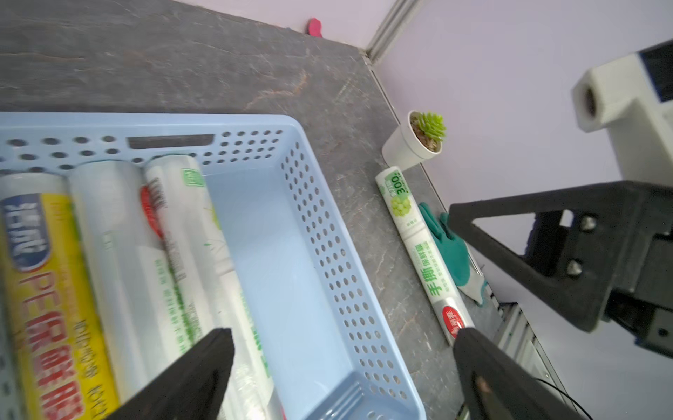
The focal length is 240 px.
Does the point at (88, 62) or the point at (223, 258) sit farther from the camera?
The point at (88, 62).
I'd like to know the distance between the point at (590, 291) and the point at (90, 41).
Approximately 0.472 meters.
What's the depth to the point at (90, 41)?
Approximately 0.269 meters.
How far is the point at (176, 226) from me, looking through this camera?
Approximately 0.209 meters.
